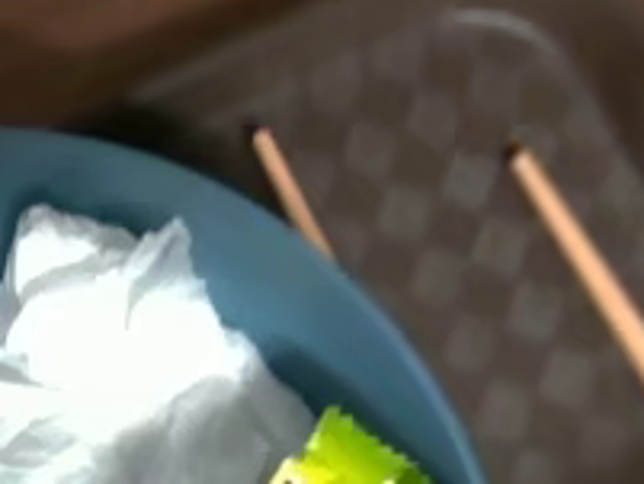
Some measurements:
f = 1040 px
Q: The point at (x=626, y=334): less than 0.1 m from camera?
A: no
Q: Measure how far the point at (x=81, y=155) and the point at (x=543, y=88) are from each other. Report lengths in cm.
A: 12.8 cm
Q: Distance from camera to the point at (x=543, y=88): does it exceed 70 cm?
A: no
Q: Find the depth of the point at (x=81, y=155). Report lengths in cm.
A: 20.3 cm
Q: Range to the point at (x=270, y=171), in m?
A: 0.260 m
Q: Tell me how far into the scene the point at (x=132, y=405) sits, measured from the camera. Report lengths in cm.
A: 22.3 cm
